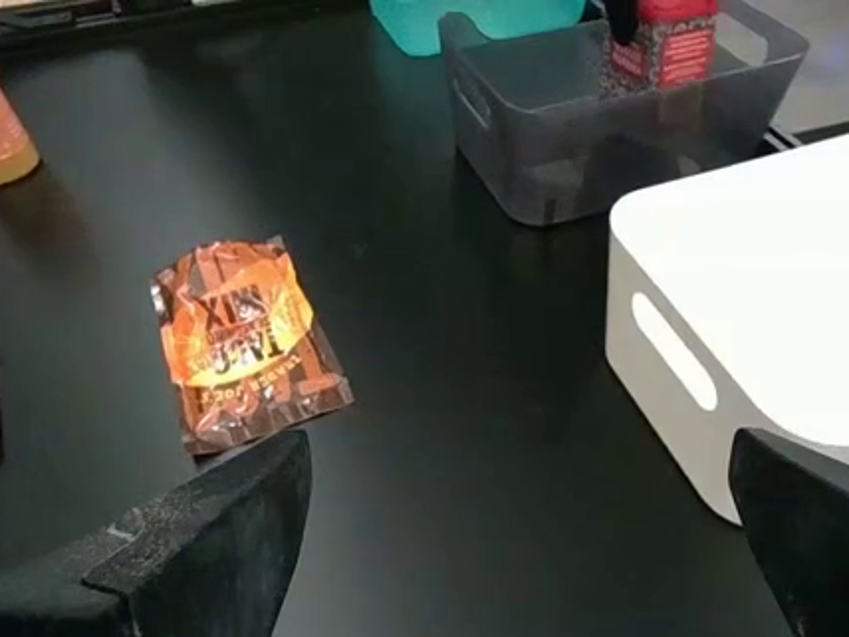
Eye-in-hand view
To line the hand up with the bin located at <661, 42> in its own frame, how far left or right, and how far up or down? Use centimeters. 9.8 to the right, 9.4 up
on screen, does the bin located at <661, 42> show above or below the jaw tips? above
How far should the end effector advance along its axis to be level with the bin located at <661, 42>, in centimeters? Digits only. 31.8
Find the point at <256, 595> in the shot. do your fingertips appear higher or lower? higher
